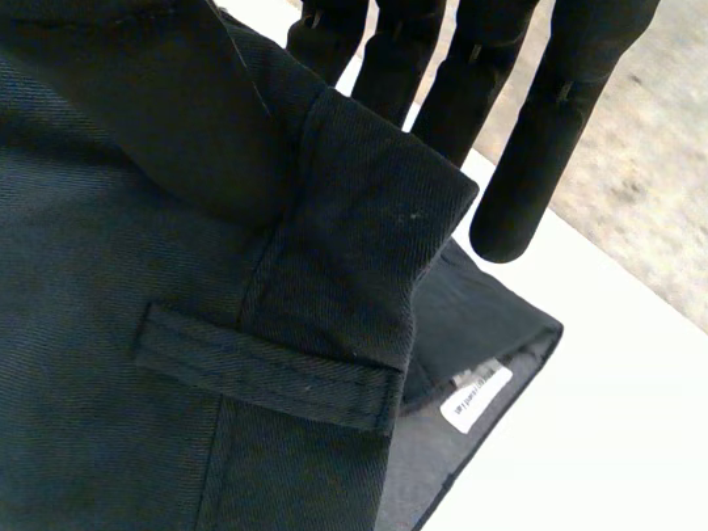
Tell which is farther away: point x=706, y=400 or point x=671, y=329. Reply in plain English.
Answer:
Of point x=706, y=400 and point x=671, y=329, the camera is farther from point x=671, y=329.
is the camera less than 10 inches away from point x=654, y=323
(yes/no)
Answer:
no
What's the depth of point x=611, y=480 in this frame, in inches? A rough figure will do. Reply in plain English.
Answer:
Relative to the camera, point x=611, y=480 sits at a depth of 12 inches.
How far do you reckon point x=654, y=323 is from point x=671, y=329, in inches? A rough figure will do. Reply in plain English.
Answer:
Straight-line distance, point x=654, y=323 to point x=671, y=329: 1 inch.
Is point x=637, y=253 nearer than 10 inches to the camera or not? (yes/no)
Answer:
no
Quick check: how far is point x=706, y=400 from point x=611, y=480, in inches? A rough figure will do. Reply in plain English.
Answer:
Point x=706, y=400 and point x=611, y=480 sit about 8 inches from each other.
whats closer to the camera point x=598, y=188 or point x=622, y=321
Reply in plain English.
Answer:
For point x=598, y=188 versus point x=622, y=321, closer to the camera is point x=622, y=321.
